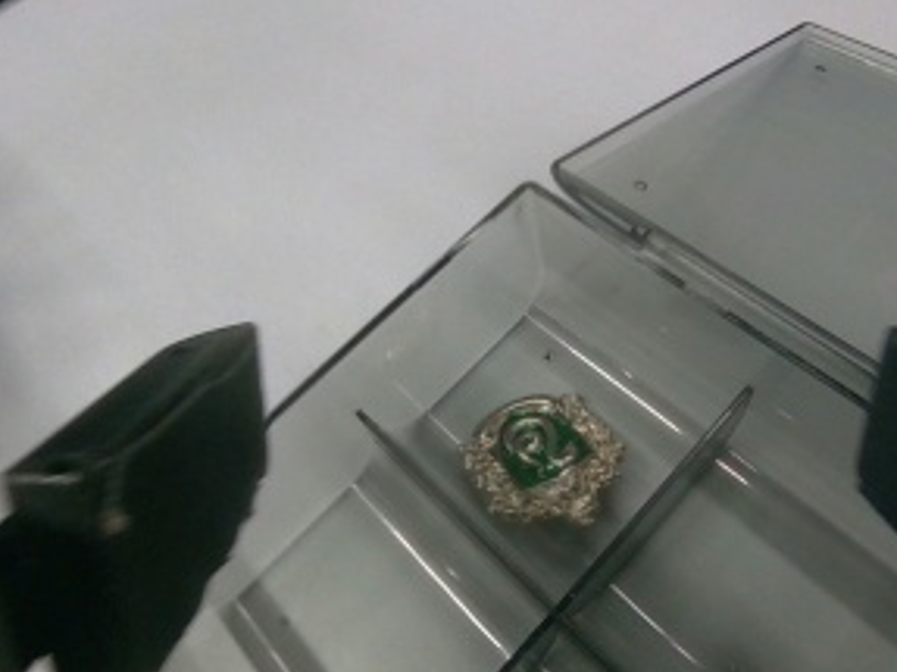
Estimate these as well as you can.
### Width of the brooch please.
3.6 cm

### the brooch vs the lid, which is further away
the lid

